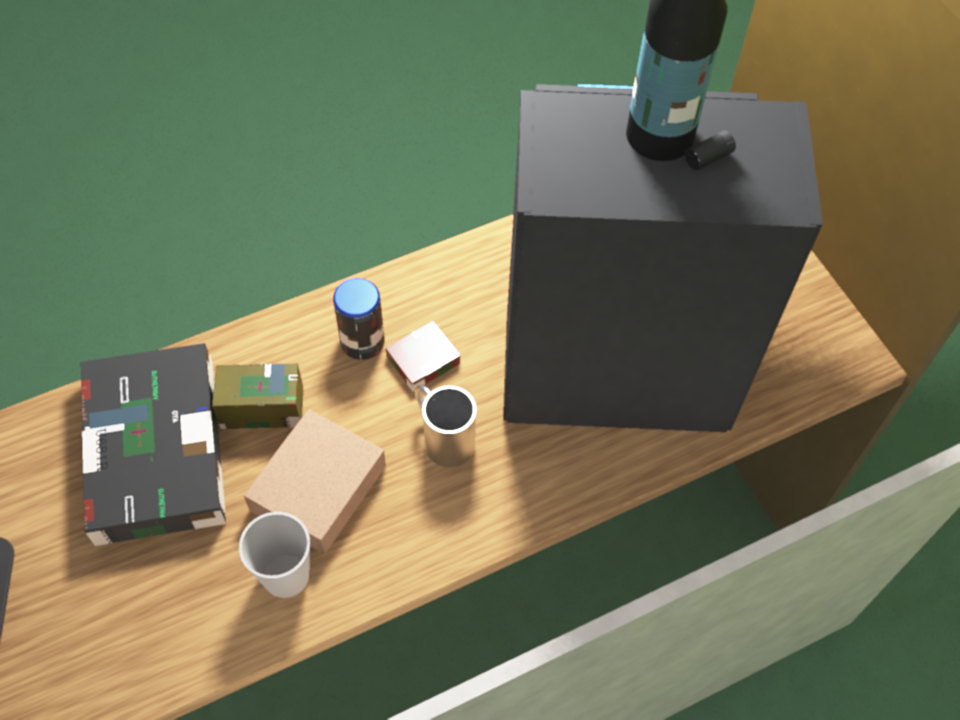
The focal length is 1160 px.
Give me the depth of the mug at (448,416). 5.3 feet
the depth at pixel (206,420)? 5.2 feet
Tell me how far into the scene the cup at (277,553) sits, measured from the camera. 5.0 feet
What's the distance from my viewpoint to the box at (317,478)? 5.1 feet
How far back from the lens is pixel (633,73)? 9.6 feet
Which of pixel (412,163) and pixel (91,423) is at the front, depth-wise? pixel (91,423)
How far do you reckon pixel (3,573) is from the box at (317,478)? 1.4 feet
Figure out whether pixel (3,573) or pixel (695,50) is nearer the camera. pixel (695,50)
